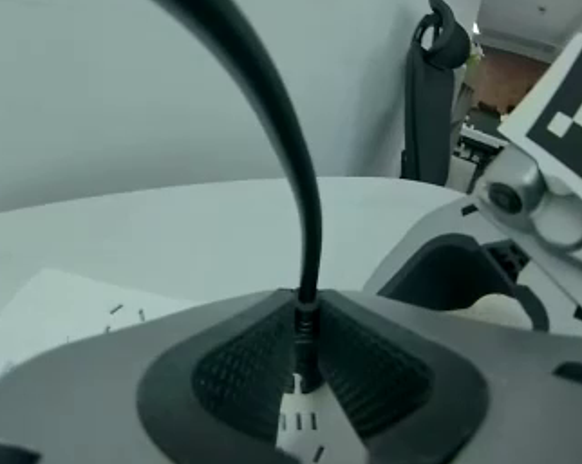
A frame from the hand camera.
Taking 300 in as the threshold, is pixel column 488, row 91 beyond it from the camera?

no

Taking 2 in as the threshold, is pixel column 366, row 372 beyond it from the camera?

yes

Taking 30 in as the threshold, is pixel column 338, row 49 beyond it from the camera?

no

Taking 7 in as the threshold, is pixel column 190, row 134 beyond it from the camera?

yes

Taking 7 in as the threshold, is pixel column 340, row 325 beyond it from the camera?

no

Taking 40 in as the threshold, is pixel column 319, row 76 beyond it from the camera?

no

